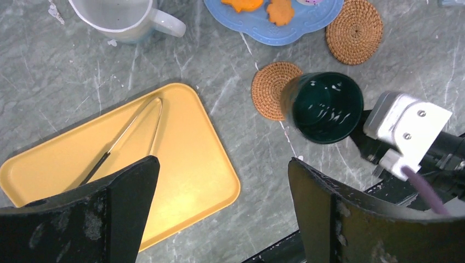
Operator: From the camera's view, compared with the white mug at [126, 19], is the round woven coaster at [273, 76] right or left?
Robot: right
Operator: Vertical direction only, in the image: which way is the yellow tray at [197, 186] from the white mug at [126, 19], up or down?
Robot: down
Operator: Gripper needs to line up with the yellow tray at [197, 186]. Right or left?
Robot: left
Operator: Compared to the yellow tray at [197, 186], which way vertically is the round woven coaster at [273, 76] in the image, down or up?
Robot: up
